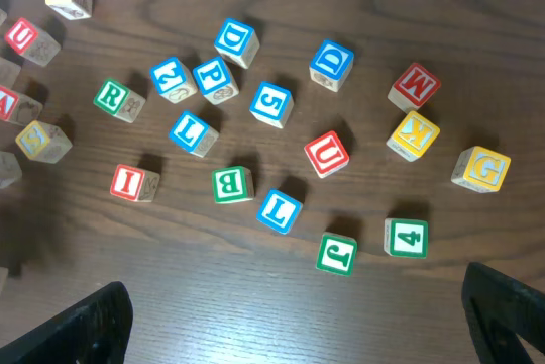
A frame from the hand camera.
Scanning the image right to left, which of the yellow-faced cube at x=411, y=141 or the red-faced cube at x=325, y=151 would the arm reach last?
the red-faced cube
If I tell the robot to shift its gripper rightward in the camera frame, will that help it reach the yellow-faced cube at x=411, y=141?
yes
